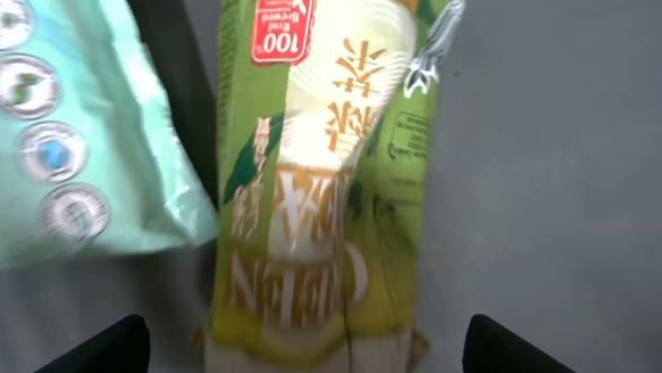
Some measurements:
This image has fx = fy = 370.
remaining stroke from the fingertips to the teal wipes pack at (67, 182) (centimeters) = 1
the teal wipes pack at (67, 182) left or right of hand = left
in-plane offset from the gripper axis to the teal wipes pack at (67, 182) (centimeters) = left by 6; up by 4
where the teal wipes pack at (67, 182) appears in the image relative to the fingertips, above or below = above
